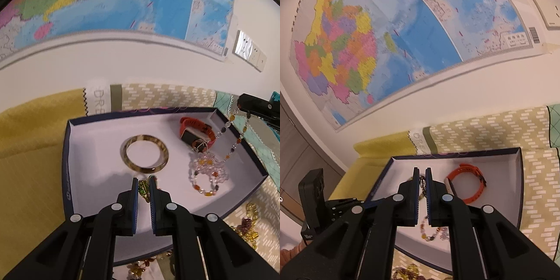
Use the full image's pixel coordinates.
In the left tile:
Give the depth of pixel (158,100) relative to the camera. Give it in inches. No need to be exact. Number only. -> 11
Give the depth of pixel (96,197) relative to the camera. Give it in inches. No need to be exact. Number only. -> 5
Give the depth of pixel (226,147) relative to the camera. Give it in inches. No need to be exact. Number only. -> 9
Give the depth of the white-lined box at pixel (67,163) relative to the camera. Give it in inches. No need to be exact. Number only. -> 5
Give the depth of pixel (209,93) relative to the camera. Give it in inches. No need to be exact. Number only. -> 12
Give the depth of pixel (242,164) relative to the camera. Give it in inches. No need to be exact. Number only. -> 8
